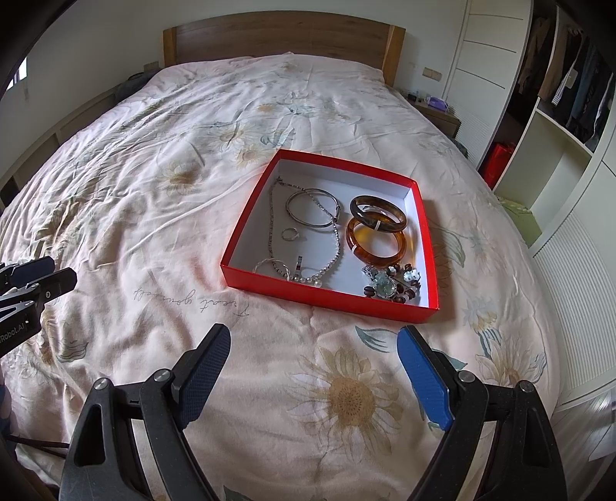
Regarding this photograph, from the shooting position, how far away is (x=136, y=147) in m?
0.369

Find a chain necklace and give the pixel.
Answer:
(338, 247)

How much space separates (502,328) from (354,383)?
0.188 metres

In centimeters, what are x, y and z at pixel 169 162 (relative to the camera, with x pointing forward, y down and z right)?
(33.5, -17.6, -25.2)

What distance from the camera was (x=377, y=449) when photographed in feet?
0.429

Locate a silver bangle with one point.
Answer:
[312, 208]

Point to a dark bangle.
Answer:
(377, 216)

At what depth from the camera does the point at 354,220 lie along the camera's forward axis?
0.278m

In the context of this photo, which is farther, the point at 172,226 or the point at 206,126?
the point at 206,126

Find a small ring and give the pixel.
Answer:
(290,233)

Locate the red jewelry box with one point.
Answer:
(327, 297)

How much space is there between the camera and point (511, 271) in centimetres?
25.2

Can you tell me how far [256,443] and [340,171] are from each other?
33.2 centimetres

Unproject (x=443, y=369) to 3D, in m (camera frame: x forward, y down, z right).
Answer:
(0.072, 0.039, 0.048)

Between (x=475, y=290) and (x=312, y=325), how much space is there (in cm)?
19.6

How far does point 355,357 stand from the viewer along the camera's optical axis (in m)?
0.194

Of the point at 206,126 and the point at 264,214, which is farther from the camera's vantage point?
the point at 206,126

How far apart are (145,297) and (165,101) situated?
90.8 cm

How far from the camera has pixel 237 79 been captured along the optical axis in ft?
2.671

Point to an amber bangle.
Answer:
(375, 245)

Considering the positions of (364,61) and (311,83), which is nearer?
(311,83)

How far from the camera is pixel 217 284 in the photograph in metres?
0.223

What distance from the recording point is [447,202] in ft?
1.063
